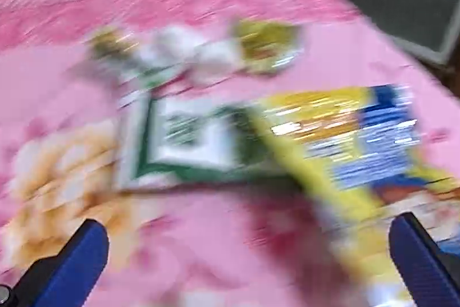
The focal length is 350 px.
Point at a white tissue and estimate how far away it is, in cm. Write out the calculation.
Position in the image: (218, 59)
Edges: (190, 71), (240, 51)
Size in the image = √((240 - 190)² + (71 - 51)²) = 54 px
True size ≈ 5.1 cm
Distance = focal length × true size / size in the image = 350 × 5.1 / 54 = 33.1 cm
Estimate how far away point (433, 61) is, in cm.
124.5
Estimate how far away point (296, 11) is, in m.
0.482
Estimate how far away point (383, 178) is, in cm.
24.8
